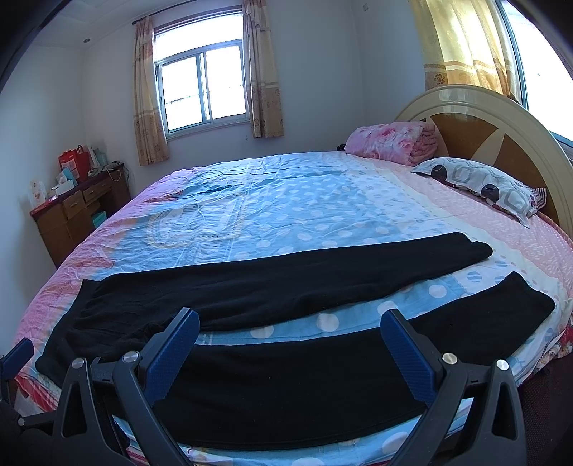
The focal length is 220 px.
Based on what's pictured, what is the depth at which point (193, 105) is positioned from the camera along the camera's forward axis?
1.870 meters

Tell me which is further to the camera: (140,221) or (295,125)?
(295,125)

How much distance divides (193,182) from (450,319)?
1.115m

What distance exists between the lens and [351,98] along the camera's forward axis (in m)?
1.954

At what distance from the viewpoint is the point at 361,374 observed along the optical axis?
202 millimetres

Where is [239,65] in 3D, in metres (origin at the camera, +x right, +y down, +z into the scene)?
(-0.528, -1.921, 1.707)

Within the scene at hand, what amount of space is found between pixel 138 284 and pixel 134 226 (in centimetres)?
34.0

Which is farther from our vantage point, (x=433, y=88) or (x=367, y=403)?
(x=433, y=88)

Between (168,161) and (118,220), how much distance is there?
1813 mm

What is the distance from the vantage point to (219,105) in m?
1.922

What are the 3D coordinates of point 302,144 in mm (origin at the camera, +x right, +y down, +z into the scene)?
(143, -1094, 2172)

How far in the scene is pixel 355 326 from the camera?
10.42 inches

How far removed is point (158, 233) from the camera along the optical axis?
1.805 feet

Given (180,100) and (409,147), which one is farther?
(180,100)

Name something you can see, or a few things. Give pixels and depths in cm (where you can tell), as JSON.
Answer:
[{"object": "patterned pillow", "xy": [480, 190]}, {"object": "rolled pink blanket", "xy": [390, 142], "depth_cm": 105.2}, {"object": "bed", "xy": [287, 208], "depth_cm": 60.2}, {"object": "round headboard", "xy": [501, 133]}]

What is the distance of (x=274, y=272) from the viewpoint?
37.0cm

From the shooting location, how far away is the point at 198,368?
0.217 meters

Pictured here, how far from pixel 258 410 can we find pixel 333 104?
253.0cm
